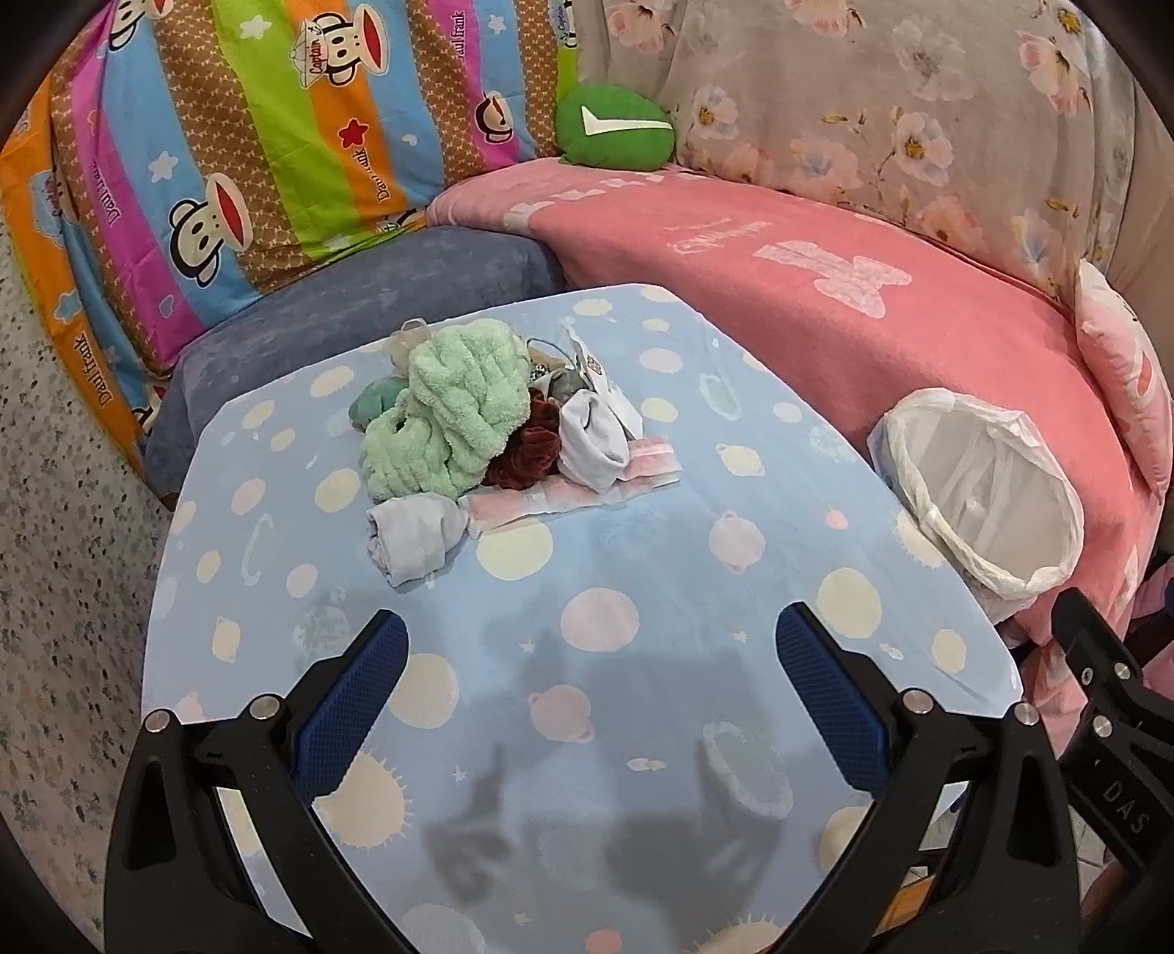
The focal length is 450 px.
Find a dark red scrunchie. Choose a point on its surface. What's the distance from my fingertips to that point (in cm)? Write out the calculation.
Where the fingertips would meet: at (587, 594), depth: about 13.1 cm
Dark red scrunchie: at (524, 451), depth: about 31.1 cm
Ahead = object depth - fingertip depth = 31.1 - 13.1 = 18.0 cm
Right of the fingertips: about -4.4 cm
Down from the fingertips: about -5.2 cm
Straight-line distance = sqrt(ahead^2 + right^2 + down^2) = sqrt(18.0^2 + (-4.4)^2 + (-5.2)^2) = 19.2 cm
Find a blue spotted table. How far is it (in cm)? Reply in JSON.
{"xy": [587, 704], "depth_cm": 23.3}
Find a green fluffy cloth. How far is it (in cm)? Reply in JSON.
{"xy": [447, 418], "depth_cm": 28.1}
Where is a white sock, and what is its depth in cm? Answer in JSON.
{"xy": [591, 440], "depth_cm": 31.0}
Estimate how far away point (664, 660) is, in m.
0.250
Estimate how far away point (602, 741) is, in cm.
21.8
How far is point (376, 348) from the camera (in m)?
0.515
